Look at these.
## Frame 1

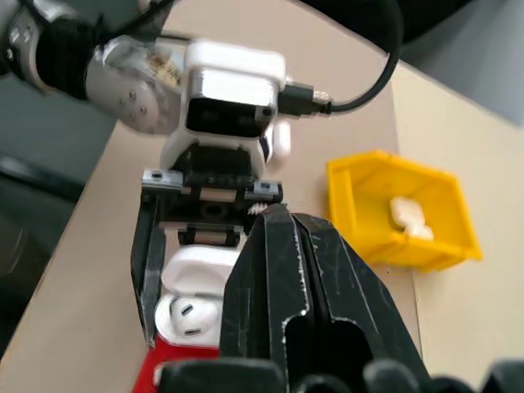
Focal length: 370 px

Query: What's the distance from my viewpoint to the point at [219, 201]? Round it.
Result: About 19 centimetres
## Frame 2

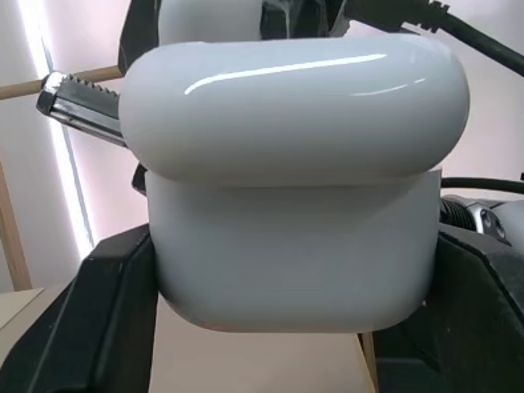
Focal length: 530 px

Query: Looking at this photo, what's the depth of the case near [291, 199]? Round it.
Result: About 8 centimetres
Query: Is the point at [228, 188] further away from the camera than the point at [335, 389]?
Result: No
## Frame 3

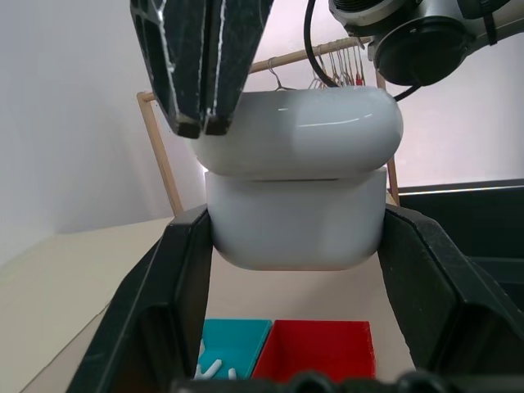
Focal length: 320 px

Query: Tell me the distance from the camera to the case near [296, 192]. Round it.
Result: About 8 centimetres
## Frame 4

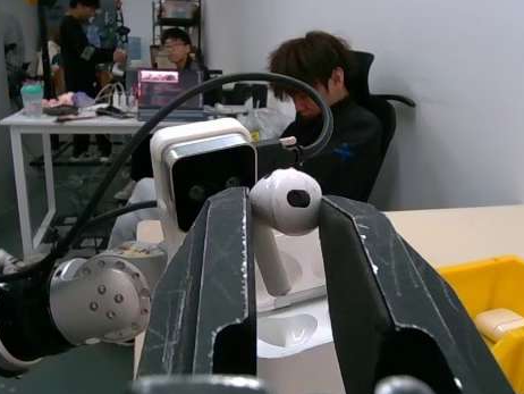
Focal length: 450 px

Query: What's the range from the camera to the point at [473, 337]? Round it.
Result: About 6 centimetres
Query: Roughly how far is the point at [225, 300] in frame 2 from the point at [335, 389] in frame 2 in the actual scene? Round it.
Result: About 31 centimetres
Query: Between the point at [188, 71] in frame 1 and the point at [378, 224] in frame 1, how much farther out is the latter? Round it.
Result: About 31 centimetres
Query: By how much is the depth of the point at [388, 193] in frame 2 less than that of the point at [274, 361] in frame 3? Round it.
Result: 16 centimetres
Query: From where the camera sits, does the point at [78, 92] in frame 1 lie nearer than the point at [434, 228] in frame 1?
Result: Yes
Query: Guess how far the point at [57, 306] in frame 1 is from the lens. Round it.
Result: About 28 centimetres
